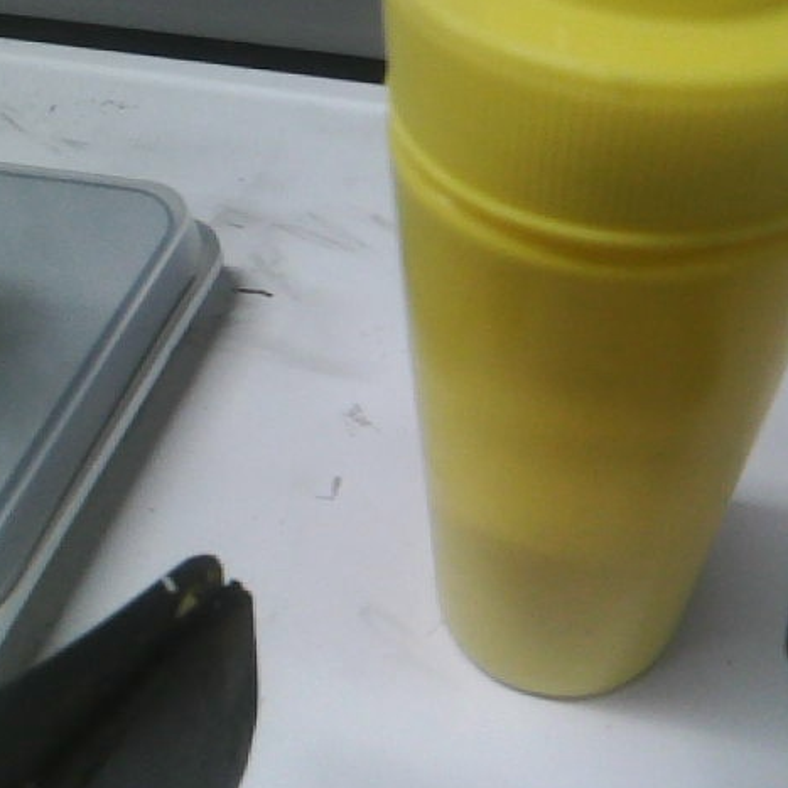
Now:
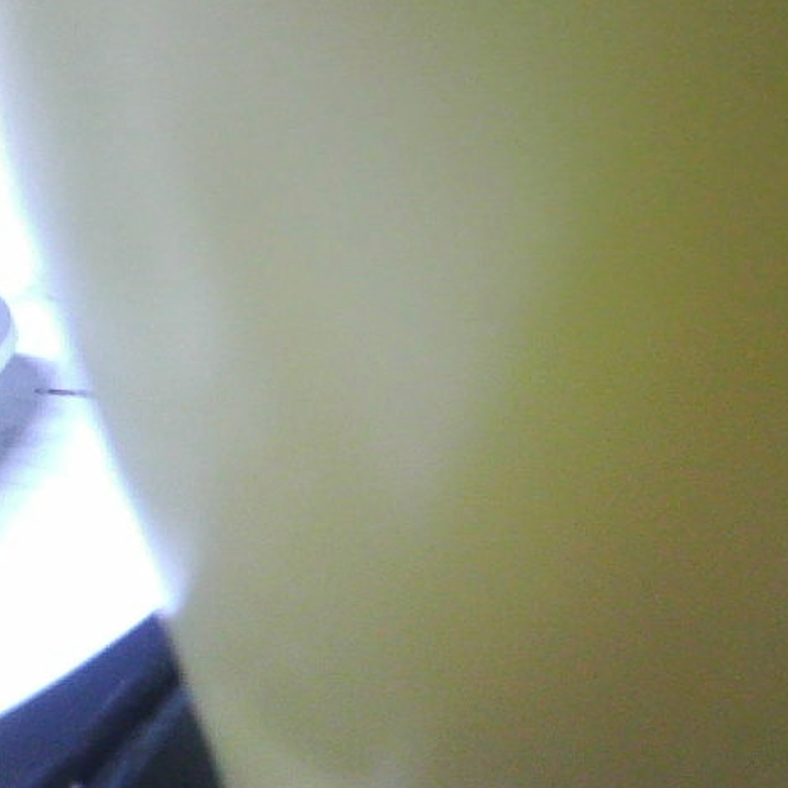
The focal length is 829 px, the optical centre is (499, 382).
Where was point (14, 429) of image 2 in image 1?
[222, 316]
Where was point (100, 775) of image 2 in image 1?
on the gripper
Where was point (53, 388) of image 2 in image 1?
[242, 288]
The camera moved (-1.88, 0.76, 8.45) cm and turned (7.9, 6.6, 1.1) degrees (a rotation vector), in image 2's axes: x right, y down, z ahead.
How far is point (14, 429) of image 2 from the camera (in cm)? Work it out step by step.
In image 1: (222, 316)
Lens distortion: small
Corrected for the turn = (222, 316) rotated by (-7.9, -6.6, -1.1) degrees = (111, 437)
Disparity in x = 111 - 14 = 97 px
Pixels from centre = 111 - 499 = -388 px
Depth = (focal length × move right - pixels from centre × move ahead) / disparity = (829 × (-1.88) - (-388) × 8.45) / 97 = (-1558.52 - (-3278.6)) / 97 = 1720.08 / 97 = 17.7 cm
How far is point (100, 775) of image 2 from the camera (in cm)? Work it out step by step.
In image 1: it moves with the camera, so can't triangulate
Depth by eye ≈ 7.2 cm
